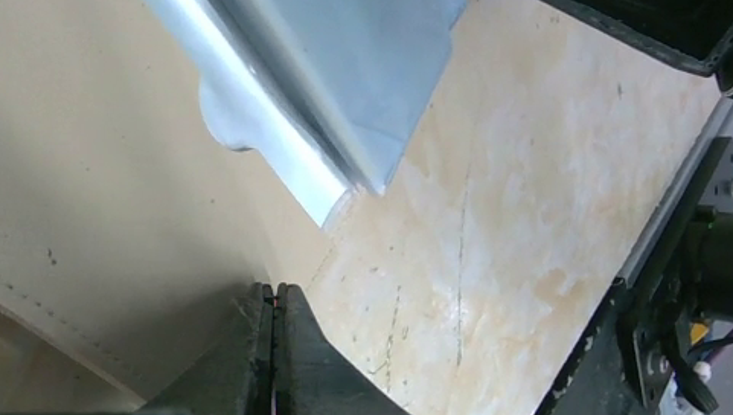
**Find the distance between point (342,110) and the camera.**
Roughly 159 millimetres

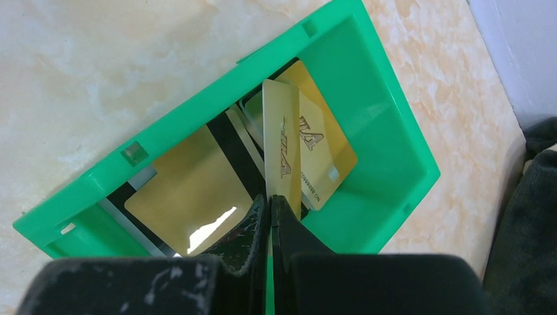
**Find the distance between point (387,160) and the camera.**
Roughly 187 millimetres

